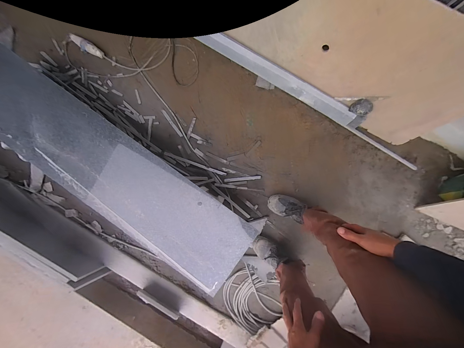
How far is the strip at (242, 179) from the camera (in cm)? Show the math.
Opposite edges: (224, 181), (261, 177)
True size ≈ 21.2 cm
Size in pixels = √((261 - 224)² + (181 - 177)²) = 37 px
Focal length ≈ 200 px
Depth = focal length · true size / size in pixels = 200 · 21.2 / 37 = 114.6 cm
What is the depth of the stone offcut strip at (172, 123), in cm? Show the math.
Opposite edges: (161, 110), (182, 137)
True size ≈ 19.3 cm
Size in pixels = √((182 - 161)² + (137 - 110)²) = 34 px
Depth = focal length · true size / size in pixels = 200 · 19.3 / 34 = 113.5 cm
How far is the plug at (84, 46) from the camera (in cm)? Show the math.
Opposite edges: (68, 35), (105, 57)
True size ≈ 24.4 cm
Size in pixels = √((105 - 68)² + (57 - 35)²) = 43 px
Depth = focal length · true size / size in pixels = 200 · 24.4 / 43 = 113.5 cm
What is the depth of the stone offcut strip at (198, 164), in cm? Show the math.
Opposite edges: (163, 152), (226, 175)
True size ≈ 37.6 cm
Size in pixels = √((226 - 163)² + (175 - 152)²) = 67 px
Depth = focal length · true size / size in pixels = 200 · 37.6 / 67 = 112.2 cm
